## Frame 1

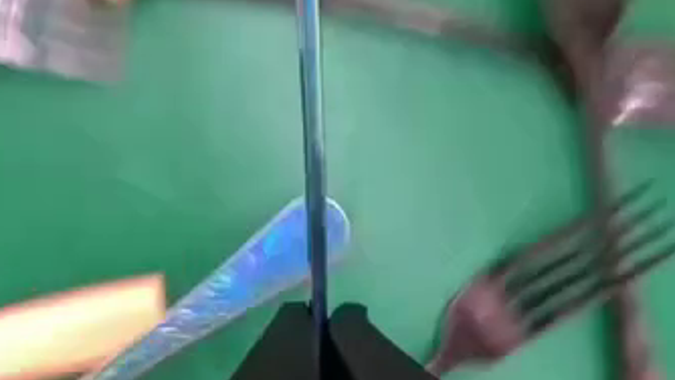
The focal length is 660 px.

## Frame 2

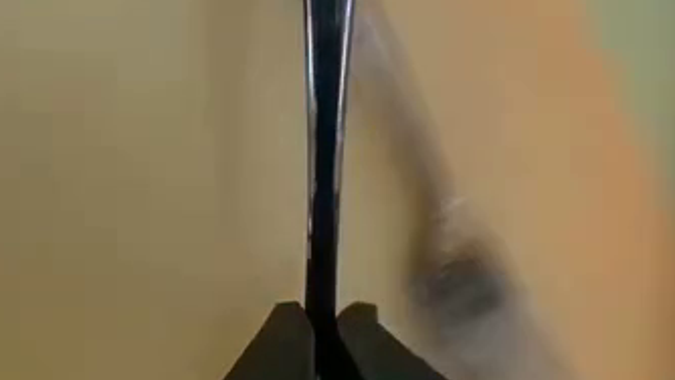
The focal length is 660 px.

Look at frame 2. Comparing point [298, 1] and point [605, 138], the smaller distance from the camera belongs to point [298, 1].
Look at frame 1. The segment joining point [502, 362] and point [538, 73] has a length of 93 mm.
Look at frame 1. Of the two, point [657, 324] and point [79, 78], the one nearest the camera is point [79, 78].
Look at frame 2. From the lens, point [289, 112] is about 155 mm away.
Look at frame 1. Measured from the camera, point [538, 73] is 223 mm away.
